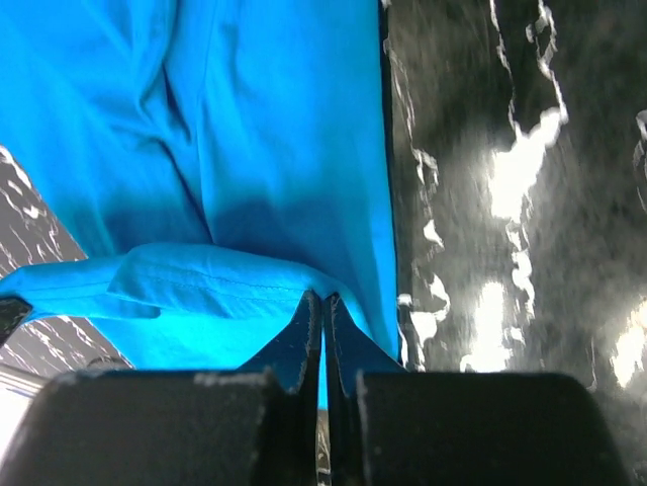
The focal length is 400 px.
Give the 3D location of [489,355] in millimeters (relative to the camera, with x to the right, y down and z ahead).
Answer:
(87, 58, 211)

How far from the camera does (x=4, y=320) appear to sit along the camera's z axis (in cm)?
22.2

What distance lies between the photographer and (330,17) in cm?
12.9

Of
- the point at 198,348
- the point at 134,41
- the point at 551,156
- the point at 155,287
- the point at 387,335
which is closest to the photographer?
the point at 551,156

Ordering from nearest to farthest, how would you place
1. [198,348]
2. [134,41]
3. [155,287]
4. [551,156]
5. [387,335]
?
1. [551,156]
2. [134,41]
3. [155,287]
4. [387,335]
5. [198,348]

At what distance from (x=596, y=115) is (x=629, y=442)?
19.3cm

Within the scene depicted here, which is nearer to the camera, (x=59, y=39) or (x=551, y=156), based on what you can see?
(x=551, y=156)

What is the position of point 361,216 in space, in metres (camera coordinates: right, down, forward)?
(0.015, -0.014, 0.174)

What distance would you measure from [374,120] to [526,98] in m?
0.051

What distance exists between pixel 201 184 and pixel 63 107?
87mm

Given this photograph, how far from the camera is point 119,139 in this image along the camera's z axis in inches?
7.62

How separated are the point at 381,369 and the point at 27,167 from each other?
0.879ft

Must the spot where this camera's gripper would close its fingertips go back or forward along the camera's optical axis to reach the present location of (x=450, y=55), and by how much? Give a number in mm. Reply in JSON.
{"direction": "back", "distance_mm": 22}

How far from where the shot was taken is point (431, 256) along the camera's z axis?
0.599 ft

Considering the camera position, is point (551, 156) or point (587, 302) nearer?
point (551, 156)

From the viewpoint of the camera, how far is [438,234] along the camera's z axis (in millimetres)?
174

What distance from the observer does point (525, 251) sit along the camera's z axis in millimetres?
164

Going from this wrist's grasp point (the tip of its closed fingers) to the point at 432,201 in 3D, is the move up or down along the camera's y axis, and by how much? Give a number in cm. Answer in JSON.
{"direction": "up", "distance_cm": 3.8}

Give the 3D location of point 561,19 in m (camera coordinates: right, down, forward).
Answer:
(0.067, -0.065, 0.112)

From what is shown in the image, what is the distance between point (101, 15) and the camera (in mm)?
159

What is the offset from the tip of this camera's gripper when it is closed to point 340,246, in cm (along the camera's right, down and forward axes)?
(0.8, -2.0, 3.8)

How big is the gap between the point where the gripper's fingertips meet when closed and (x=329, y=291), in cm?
1.0

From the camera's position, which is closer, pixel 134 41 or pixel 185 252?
pixel 134 41

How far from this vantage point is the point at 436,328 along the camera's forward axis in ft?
0.696

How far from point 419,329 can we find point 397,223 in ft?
0.234

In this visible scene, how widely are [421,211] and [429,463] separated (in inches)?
5.78

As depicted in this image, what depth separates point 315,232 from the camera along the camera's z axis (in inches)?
7.30
